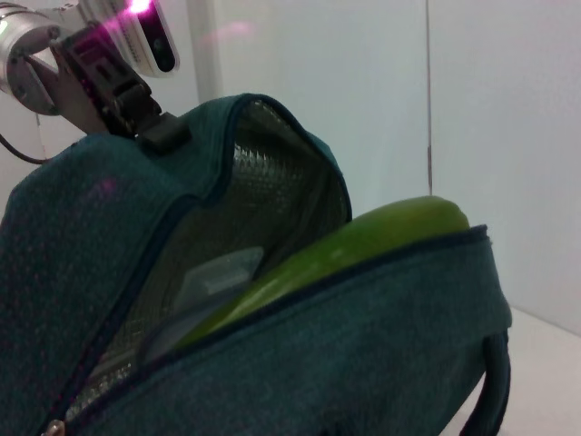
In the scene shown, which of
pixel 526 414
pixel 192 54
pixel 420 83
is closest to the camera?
pixel 526 414

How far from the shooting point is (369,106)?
62.3 centimetres

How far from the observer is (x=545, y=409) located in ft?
1.325

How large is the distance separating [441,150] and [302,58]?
11.23 inches

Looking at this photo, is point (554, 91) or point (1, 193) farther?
point (1, 193)

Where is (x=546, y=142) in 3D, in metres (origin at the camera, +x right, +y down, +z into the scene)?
(0.194, -0.060, 0.432)

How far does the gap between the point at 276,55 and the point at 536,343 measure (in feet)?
1.754

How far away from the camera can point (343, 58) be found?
652 millimetres

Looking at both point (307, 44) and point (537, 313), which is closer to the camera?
point (537, 313)

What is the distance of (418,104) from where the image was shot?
0.549 meters

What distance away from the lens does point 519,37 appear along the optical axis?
1.414ft

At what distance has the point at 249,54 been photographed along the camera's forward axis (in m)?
0.893

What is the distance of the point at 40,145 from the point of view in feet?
4.058

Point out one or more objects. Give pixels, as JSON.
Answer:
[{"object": "lunch box", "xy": [218, 277]}, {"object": "cucumber", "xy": [363, 241]}]

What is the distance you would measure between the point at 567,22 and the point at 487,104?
94 millimetres

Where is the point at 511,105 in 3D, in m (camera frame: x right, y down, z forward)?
(0.175, -0.093, 0.452)

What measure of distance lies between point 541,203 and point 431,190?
130mm

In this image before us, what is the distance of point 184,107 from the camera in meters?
1.185
